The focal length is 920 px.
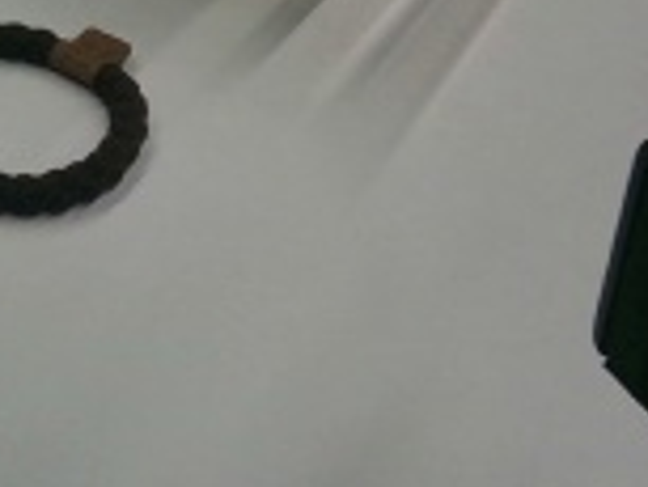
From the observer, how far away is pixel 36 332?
170 millimetres

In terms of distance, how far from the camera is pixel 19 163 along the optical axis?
7.76 inches

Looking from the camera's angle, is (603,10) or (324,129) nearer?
(324,129)

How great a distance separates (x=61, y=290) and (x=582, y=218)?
0.120m

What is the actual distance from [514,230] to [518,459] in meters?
0.059

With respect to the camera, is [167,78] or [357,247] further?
[167,78]

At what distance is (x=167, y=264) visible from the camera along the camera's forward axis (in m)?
0.189

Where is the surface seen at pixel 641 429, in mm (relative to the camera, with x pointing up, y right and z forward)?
(-34, 57, 191)

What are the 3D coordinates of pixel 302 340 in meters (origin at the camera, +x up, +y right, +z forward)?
(-0.019, -0.005, 0.185)

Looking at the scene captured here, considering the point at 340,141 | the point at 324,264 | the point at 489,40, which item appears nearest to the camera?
the point at 324,264

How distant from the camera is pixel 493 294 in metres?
0.205

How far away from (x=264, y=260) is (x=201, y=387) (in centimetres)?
3.5

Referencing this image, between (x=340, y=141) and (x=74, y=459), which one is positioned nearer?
(x=74, y=459)

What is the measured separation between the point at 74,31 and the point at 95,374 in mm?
106

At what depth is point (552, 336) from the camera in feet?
0.660

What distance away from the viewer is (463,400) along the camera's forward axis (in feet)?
0.608

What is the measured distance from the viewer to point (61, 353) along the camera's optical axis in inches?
6.61

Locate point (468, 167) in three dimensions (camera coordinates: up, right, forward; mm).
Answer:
(18, 32, 231)

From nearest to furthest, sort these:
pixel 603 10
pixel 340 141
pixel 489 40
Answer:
pixel 340 141, pixel 489 40, pixel 603 10

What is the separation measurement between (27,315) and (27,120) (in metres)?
0.057

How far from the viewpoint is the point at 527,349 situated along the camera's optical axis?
0.198m

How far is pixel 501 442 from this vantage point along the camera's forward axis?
181 millimetres

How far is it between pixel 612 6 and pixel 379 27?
76 mm
